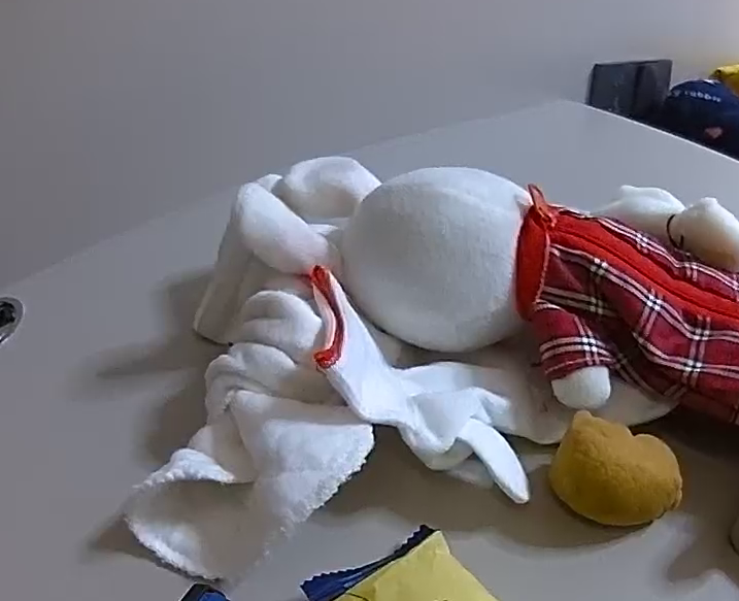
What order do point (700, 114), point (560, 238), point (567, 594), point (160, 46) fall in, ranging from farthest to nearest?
point (700, 114)
point (160, 46)
point (560, 238)
point (567, 594)

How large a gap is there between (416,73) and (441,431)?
39.8cm

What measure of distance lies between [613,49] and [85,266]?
600 millimetres

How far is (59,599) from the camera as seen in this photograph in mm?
186

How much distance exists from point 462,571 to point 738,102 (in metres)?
0.70

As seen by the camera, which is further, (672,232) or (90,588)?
(672,232)

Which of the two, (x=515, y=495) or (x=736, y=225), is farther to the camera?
(x=736, y=225)

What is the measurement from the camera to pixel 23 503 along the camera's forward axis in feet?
0.73

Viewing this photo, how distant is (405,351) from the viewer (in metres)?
0.25

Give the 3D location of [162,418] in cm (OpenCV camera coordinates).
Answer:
(-8.9, 4.6, 25.9)

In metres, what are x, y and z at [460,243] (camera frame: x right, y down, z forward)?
(0.033, -0.021, 0.234)

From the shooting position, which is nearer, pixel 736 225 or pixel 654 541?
pixel 654 541

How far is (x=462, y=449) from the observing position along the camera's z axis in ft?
0.67

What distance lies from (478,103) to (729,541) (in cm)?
48.1

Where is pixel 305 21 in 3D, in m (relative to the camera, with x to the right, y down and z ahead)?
(-0.054, -0.205, 0.434)

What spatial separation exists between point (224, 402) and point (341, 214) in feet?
0.35

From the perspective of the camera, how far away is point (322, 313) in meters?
0.23

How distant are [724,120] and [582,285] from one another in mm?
548

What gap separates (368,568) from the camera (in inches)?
7.10

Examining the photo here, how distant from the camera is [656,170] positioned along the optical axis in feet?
1.58

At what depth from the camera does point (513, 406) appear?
0.22 metres

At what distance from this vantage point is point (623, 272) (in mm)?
222

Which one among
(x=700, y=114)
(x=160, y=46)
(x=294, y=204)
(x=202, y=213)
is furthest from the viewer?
(x=700, y=114)
